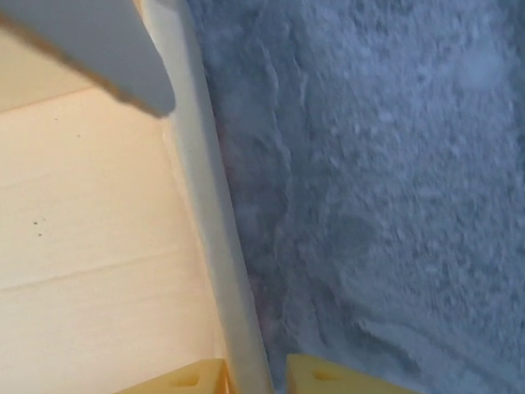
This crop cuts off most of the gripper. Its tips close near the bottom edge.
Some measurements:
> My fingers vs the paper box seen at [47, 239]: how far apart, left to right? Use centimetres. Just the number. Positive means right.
-5.9
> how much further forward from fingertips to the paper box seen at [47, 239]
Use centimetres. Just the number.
3.4
